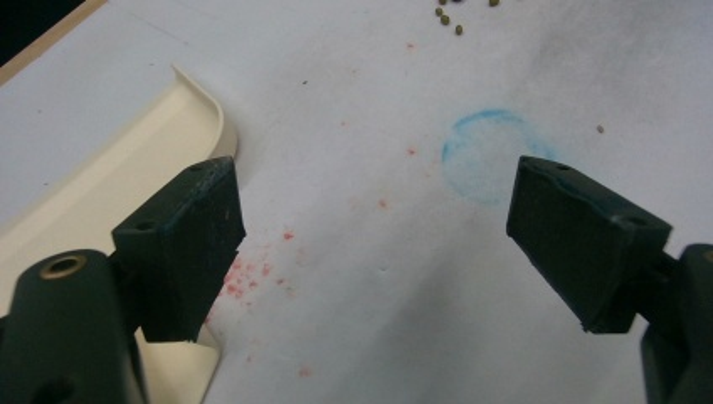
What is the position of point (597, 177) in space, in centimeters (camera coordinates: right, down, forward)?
(9.5, -0.9, 14.1)

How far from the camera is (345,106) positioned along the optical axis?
0.20 metres

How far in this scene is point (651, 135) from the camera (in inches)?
5.63

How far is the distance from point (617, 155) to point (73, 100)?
35.2 cm

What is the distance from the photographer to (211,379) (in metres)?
0.14

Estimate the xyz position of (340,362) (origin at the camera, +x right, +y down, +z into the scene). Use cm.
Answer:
(-0.5, 6.0, 13.5)

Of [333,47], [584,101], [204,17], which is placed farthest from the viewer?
[204,17]

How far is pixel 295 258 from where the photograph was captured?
6.30 inches

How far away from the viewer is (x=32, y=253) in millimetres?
205

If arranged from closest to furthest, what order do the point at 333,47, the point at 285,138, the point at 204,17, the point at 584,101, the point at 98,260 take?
the point at 98,260 < the point at 584,101 < the point at 285,138 < the point at 333,47 < the point at 204,17

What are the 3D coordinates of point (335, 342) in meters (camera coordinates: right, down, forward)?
(-0.007, 0.054, 0.138)

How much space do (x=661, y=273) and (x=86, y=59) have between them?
1.277 ft

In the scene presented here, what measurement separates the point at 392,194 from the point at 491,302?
6.0 centimetres

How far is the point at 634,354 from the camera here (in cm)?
11.3

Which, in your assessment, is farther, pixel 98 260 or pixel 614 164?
pixel 614 164

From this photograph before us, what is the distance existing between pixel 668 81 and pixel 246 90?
21.2 cm

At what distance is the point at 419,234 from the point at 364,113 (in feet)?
0.24

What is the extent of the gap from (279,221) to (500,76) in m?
0.13

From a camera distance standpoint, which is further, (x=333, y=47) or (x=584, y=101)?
(x=333, y=47)

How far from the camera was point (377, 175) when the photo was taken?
0.554ft

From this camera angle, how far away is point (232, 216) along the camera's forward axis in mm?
102

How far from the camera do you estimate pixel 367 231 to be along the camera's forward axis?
6.18 inches

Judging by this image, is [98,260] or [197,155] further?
[197,155]
